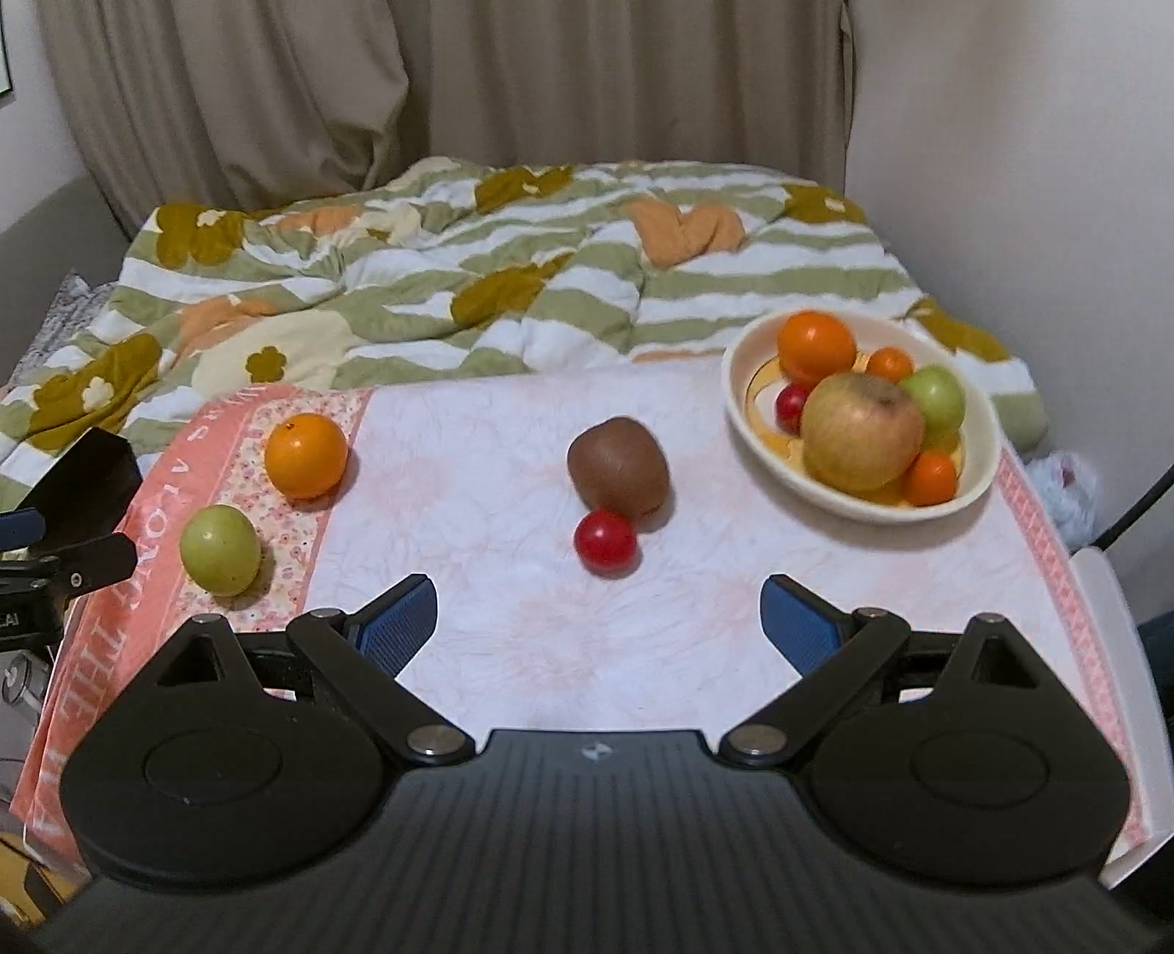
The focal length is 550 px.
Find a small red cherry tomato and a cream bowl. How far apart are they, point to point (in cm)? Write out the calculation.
Small red cherry tomato: at (604, 541), depth ≈ 27.8 cm
Cream bowl: at (984, 470), depth ≈ 28.1 cm
Difference in the image plane ≈ 24.2 cm
Depth difference = 28.1 - 27.8 = 0.3 cm
Straight-line distance = √(difference in the image plane² + depth difference²) = √(24.2² + 0.3²) = 24.2 cm
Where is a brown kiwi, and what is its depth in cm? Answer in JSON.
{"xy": [618, 475], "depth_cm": 29.3}
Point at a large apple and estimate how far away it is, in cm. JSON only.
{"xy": [861, 431], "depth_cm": 26.6}
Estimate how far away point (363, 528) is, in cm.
31.6
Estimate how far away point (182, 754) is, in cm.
4.3
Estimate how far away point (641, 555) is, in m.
0.30
